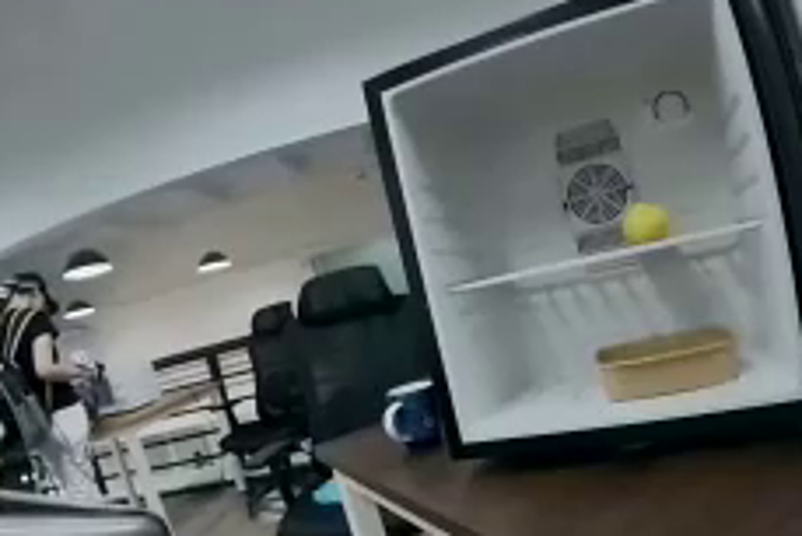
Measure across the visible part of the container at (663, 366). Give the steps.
Real size ≈ 16.1 cm
Edges: (600, 378), (738, 353)
Size in the image = √((738 − 600)² + (378 − 353)²) = 140 px
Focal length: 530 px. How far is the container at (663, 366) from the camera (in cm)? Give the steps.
Depth = focal length × real size ÷ size in the image = 530 × 16.1 ÷ 140 = 61.0 cm
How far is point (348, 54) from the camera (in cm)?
307.5
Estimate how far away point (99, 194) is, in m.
3.040
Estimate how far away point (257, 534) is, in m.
2.774
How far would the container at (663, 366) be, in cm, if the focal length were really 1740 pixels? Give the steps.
Depth = focal length × real size ÷ size in the image = 1740 × 16.1 ÷ 140 = 200.1 cm
